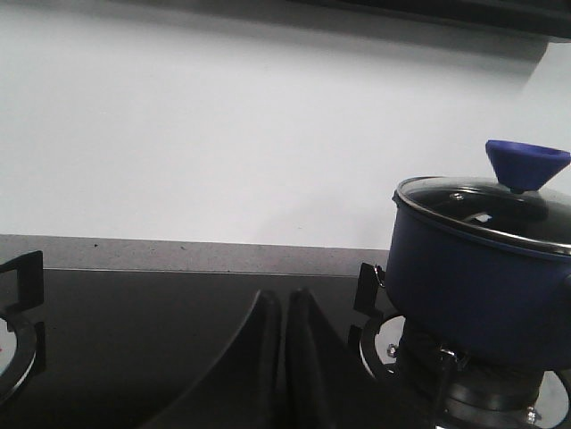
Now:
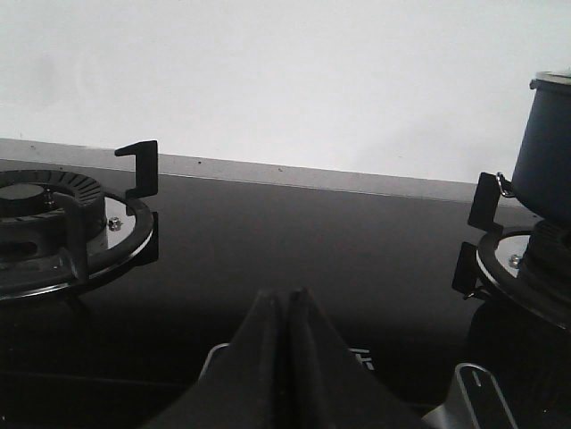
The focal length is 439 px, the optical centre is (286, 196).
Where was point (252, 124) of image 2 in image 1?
[151, 204]
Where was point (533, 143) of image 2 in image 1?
[397, 251]
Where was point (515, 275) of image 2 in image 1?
[391, 369]
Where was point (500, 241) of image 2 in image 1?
[382, 326]
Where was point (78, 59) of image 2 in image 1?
out of view
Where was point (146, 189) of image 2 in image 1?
[30, 302]
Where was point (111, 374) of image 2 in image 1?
out of view
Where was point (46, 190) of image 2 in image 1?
out of view
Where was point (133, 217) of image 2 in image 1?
[14, 336]
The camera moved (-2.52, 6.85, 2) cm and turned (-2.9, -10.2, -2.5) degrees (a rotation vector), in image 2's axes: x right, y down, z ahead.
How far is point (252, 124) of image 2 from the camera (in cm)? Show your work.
In image 1: (151, 204)
Lens distortion: small
With the camera's turn undone = (151, 204) rotated by (2.9, 10.2, 2.5) degrees = (233, 178)
Parallax in y = 178 - 124 = 54 px
Pixels from centre = 178 - 196 = -18 px
Depth = (focal length × move down - pixels from centre × move ahead) / parallax = (439 × 6.85 - (-18) × 2) / 54 = (3007.15 - (-36)) / 54 = 3043.15 / 54 = 56.4 cm
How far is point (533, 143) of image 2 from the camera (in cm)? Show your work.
In image 1: (397, 251)
Lens distortion: small
With the camera's turn undone = (397, 251) rotated by (2.9, 10.2, 2.5) degrees = (482, 238)
Parallax in y = 238 - 143 = 95 px
Pixels from centre = 238 - 196 = 42 px
Depth = (focal length × move down - pixels from centre × move ahead) / parallax = (439 × 6.85 - 42 × 2) / 95 = (3007.15 - 84) / 95 = 2923.15 / 95 = 30.8 cm
